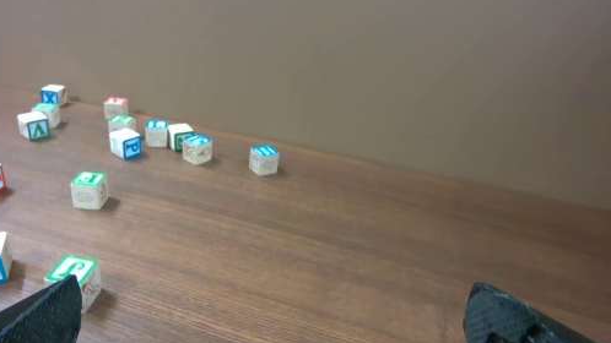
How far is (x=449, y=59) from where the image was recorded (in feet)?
1.82

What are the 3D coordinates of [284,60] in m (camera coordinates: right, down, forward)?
(-0.033, -0.168, 0.596)

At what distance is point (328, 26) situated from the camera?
56.2 centimetres

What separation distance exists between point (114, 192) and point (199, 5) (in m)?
0.31

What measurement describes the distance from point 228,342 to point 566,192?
21.39 inches

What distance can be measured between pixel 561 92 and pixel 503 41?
105mm

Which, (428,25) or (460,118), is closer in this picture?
(428,25)

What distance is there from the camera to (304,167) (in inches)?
23.09

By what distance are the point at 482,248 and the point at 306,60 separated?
1.126 feet

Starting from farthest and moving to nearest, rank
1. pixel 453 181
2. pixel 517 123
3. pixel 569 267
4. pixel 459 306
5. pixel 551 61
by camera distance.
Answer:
pixel 453 181
pixel 517 123
pixel 551 61
pixel 569 267
pixel 459 306

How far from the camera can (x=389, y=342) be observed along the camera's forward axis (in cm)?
33.0

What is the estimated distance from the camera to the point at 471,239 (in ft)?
1.59

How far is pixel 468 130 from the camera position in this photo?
594 millimetres

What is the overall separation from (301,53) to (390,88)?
0.463ft

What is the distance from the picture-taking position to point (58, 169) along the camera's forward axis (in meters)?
0.48

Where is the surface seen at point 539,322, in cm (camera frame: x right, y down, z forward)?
(4.2, 2.7, 7.6)

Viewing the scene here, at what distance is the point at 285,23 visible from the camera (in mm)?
571

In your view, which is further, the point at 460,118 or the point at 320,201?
the point at 460,118

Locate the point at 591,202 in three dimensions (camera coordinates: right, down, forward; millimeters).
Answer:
(413, 45, 610)

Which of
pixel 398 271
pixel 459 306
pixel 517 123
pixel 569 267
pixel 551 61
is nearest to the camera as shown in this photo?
pixel 459 306

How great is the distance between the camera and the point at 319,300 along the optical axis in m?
0.36

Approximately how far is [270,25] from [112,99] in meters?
0.29

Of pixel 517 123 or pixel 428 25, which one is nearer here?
pixel 428 25
